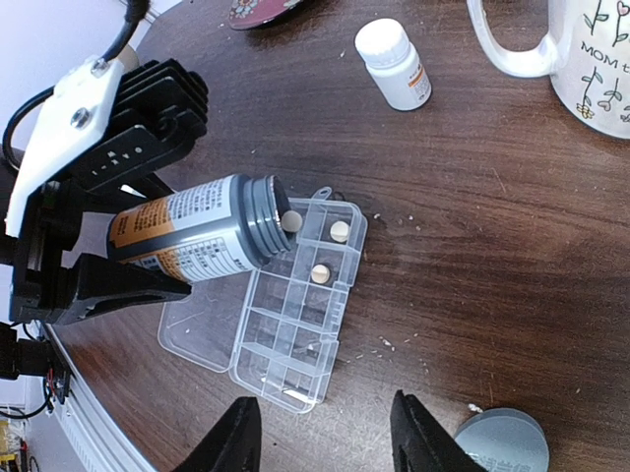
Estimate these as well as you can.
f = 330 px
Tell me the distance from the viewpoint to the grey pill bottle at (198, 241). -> 0.155 metres
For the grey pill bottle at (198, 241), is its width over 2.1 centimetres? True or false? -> True
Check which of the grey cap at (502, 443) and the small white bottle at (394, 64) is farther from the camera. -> The small white bottle
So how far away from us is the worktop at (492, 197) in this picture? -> 0.168 metres
